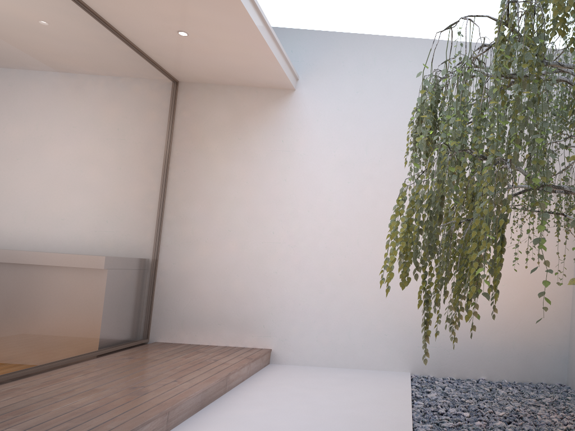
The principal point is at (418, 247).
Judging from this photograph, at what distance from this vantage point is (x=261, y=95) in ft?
14.8

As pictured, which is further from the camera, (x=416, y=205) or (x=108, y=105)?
(x=108, y=105)

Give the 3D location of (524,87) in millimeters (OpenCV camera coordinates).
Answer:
(324, -511, 1510)

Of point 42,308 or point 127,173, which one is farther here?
point 127,173

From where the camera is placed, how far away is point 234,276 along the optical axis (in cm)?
442

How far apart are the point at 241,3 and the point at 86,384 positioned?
254 centimetres

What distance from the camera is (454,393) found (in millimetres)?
3836

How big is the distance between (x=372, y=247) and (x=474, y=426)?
2.01 metres

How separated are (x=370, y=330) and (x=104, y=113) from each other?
2.77m

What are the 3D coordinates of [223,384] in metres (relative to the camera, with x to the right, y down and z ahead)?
(-1.34, 0.95, 3.27)

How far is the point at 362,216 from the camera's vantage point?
448 cm

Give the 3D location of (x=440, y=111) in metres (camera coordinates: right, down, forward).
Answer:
(0.09, -0.67, 2.34)

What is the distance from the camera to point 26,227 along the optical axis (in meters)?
2.87

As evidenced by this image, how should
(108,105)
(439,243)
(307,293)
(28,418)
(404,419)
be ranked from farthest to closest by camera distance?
1. (307,293)
2. (108,105)
3. (404,419)
4. (28,418)
5. (439,243)

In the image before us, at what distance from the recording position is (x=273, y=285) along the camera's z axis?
442 centimetres

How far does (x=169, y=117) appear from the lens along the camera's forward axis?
4398 millimetres

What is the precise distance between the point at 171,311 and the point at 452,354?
2659mm

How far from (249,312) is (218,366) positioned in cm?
92

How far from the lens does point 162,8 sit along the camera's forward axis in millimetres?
3194

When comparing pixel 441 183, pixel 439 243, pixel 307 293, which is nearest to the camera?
pixel 441 183

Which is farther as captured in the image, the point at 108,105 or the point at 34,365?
the point at 108,105

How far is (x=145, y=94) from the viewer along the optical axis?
13.1ft

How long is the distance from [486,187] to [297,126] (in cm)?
332
